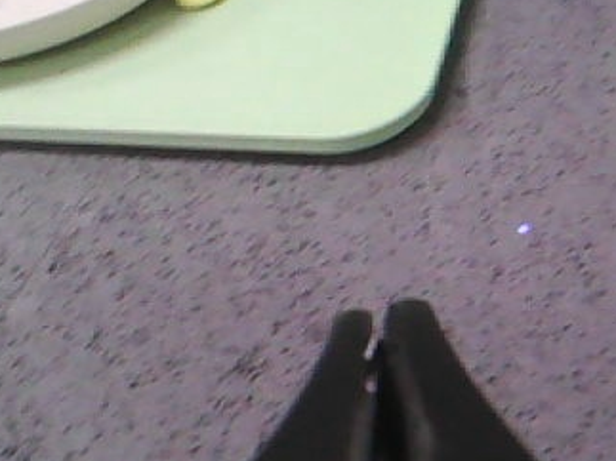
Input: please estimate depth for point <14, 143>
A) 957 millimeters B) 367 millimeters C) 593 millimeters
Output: B
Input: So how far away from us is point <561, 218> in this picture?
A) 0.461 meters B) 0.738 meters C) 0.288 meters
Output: C
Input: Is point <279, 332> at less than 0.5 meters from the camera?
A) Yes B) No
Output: A
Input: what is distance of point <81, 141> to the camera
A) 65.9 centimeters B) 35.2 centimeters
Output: B
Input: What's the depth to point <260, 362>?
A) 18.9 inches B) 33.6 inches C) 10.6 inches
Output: C
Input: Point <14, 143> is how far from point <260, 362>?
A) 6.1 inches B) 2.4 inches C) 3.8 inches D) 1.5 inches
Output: A
